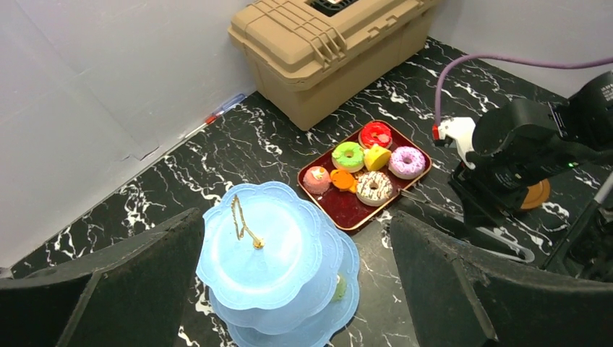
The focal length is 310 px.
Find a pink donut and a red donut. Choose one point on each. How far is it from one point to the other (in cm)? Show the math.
Pink donut: at (407, 160), depth ≈ 62.4 cm
Red donut: at (375, 134), depth ≈ 65.9 cm
Gap across the image ≈ 8.0 cm
Depth gap = 65.9 - 62.4 = 3.5 cm
Distance = √(gap across the image² + depth gap²) = √(8.0² + 3.5²) = 8.7 cm
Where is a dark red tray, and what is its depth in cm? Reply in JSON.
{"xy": [339, 204], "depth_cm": 61.6}
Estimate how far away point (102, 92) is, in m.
0.594
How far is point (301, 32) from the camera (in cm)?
56.7
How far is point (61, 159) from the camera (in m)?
0.607
